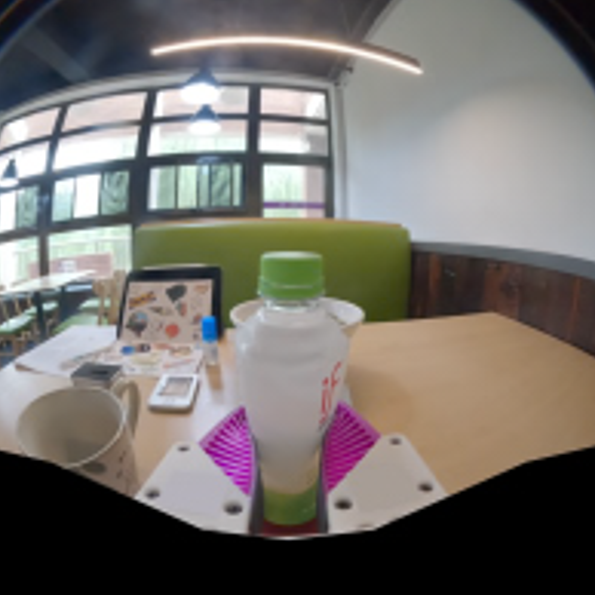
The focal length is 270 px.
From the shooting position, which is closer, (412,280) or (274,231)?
(274,231)

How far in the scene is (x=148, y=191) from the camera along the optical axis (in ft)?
8.43

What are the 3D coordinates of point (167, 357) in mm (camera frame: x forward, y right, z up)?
(448, -240, -111)

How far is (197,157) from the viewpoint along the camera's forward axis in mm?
2685

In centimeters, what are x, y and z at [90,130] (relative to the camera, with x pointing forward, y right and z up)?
(199.3, -253.8, 207.9)

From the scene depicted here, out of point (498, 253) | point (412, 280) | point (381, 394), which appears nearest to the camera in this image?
point (381, 394)

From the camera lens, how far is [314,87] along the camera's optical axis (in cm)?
276.9

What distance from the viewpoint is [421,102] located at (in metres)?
1.29

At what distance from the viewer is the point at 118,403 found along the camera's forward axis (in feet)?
0.53

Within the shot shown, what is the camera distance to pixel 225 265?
113.0 cm

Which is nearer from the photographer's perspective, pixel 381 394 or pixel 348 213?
pixel 381 394

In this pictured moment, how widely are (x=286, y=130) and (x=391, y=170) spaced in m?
1.74

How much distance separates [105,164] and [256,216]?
2039 millimetres

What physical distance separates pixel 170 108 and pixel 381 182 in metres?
2.65

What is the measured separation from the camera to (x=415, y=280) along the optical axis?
127.9 centimetres

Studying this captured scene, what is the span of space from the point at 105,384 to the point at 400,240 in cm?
131.5

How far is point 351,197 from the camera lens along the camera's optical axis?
2849 mm

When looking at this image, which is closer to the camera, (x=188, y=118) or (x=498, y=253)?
(x=498, y=253)

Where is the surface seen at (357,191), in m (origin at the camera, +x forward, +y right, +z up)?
(2.670, 0.645, 1.128)

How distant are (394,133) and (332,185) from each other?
1.49 meters

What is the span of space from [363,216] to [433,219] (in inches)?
45.43

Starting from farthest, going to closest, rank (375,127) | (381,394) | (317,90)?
1. (317,90)
2. (375,127)
3. (381,394)

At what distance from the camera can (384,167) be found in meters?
2.00
